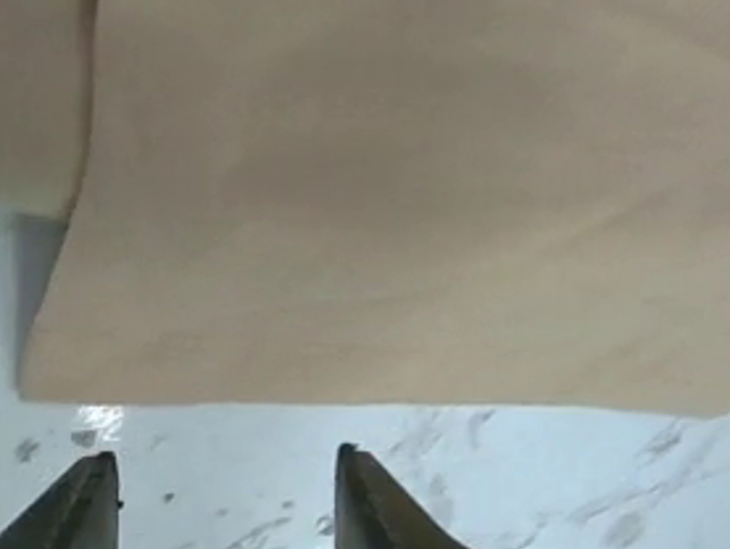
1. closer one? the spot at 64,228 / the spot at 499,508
The spot at 64,228
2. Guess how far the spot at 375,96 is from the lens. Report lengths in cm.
19.3 cm
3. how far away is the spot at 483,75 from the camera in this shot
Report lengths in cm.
19.7 cm
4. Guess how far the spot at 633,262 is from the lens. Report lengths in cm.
22.4 cm
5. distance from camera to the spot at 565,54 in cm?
20.1 cm
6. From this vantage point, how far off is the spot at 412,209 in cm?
20.3 cm
